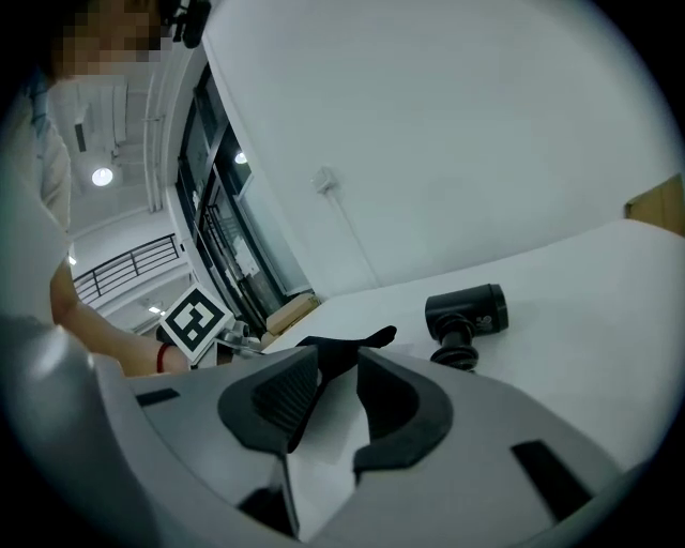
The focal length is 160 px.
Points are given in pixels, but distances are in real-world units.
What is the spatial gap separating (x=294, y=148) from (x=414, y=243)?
2.218ft

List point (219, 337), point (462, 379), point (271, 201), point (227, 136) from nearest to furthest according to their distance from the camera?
1. point (462, 379)
2. point (219, 337)
3. point (271, 201)
4. point (227, 136)

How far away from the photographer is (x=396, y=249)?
0.583 m

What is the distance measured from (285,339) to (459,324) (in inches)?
24.05

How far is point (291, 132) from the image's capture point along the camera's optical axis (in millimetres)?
616

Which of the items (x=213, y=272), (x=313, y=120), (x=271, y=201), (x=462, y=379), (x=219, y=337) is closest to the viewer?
(x=462, y=379)

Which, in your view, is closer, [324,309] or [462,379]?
[462,379]

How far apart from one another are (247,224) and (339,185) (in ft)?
4.887

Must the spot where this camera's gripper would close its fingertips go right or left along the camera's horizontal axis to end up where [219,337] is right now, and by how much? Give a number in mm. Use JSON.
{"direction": "left", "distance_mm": 117}

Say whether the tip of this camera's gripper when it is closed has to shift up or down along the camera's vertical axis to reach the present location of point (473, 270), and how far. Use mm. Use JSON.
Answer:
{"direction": "up", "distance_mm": 45}

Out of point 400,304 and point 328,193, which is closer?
point 400,304

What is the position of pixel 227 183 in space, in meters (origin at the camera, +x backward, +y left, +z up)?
(-1.610, 1.326, 1.014)

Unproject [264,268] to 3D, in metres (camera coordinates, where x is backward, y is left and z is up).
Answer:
(-1.715, 0.806, -0.008)

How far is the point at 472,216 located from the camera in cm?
39.7

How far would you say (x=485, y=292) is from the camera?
176 mm

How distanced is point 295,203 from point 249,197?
44.12 inches

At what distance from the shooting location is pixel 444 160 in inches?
14.99

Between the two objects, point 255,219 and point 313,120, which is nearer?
point 313,120

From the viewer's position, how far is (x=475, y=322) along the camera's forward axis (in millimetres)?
173

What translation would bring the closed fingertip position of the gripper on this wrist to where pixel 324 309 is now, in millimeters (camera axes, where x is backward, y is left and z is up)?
(-628, 51, -144)

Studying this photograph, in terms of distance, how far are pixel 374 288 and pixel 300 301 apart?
1.379ft

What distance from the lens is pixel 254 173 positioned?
2.737ft

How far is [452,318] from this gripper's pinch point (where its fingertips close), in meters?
0.181

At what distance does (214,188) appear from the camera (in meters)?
1.828

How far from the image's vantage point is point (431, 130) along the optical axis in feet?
1.183

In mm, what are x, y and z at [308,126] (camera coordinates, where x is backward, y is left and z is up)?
(-565, 123, 608)

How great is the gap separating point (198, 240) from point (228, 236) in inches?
70.75
